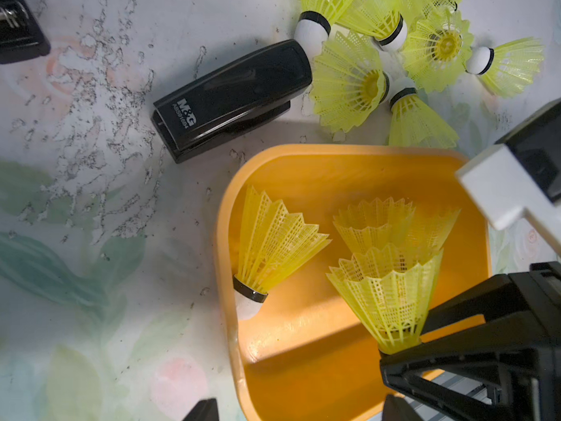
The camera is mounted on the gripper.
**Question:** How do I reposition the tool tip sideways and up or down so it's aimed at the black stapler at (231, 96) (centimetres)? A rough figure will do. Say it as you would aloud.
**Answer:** four centimetres to the left, nine centimetres up

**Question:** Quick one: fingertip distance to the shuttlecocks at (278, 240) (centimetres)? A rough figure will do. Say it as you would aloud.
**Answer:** nine centimetres

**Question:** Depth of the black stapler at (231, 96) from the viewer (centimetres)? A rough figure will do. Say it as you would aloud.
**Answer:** sixteen centimetres

